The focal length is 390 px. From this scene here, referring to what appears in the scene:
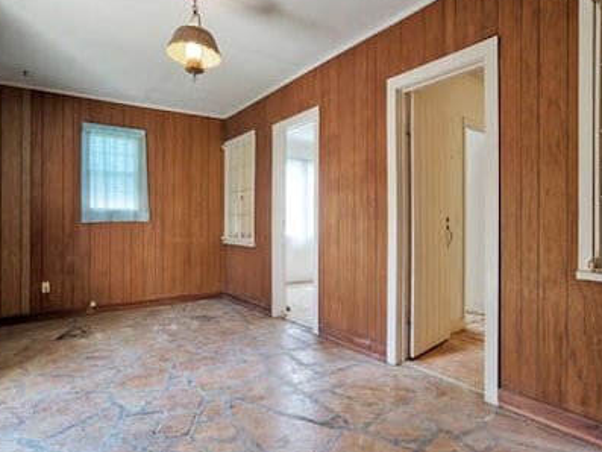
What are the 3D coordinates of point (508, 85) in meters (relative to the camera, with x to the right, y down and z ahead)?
(1.23, -0.82, 2.19)

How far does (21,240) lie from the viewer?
4779 millimetres

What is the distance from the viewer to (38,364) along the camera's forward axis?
330 cm

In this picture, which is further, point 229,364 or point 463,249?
point 463,249

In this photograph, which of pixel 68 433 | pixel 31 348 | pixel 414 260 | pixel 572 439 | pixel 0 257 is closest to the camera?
pixel 572 439

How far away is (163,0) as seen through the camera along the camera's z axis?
9.48ft

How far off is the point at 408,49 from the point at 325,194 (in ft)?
4.82

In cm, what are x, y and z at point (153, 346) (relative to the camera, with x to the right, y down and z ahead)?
(-129, 109, 368)

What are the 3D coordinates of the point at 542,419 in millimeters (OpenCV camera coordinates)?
(1316, 1052, 1991)

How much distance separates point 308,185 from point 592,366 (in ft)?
20.4

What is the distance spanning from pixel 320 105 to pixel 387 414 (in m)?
2.80

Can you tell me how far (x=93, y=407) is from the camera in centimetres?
248

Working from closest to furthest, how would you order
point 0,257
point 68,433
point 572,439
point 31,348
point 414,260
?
1. point 572,439
2. point 68,433
3. point 414,260
4. point 31,348
5. point 0,257

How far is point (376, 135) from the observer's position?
3168mm

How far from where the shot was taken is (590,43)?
1832 mm

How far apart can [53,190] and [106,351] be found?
234cm

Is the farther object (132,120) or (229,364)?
(132,120)

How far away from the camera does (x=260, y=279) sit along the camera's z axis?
16.3 feet

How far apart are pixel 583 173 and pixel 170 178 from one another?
4.89m

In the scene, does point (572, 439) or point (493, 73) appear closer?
point (572, 439)

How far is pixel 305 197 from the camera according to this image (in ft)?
25.2

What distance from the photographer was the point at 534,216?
6.76ft

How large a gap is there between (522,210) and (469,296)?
291 cm
